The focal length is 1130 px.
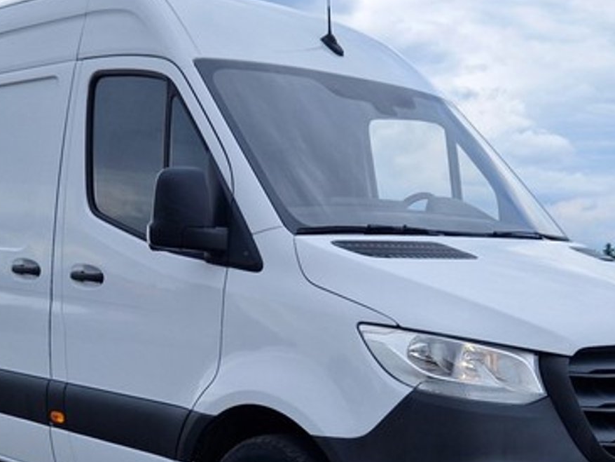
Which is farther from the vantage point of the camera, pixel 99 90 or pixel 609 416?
pixel 99 90

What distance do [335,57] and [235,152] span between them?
1.09 m

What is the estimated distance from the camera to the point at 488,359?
149 inches

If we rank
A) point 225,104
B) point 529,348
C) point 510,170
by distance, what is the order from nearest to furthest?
point 529,348 → point 225,104 → point 510,170

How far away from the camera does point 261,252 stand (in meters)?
4.29

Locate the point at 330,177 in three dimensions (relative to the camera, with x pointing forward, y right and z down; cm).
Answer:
(467, 9, -22)

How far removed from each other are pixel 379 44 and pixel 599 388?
2.61 metres

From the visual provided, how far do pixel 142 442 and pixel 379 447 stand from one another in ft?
4.39

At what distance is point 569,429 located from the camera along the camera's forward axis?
3.79 m

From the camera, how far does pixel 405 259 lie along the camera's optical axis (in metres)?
4.12

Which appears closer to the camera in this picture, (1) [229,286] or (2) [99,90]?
(1) [229,286]

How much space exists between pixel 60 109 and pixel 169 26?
33.8 inches

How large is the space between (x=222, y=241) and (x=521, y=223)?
5.05 ft

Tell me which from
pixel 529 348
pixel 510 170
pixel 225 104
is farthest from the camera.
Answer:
pixel 510 170

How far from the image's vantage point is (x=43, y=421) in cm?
536

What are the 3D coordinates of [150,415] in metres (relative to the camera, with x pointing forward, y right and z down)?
(4.72, -0.66, 0.78)

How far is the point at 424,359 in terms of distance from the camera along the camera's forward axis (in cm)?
381

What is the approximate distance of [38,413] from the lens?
5389 mm

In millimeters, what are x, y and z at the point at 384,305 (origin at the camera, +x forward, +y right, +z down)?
(3889, 263, 255)

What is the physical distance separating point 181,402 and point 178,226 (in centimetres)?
77

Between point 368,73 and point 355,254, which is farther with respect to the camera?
point 368,73

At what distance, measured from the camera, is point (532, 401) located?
3.76 metres

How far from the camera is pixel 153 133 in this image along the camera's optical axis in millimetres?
4907
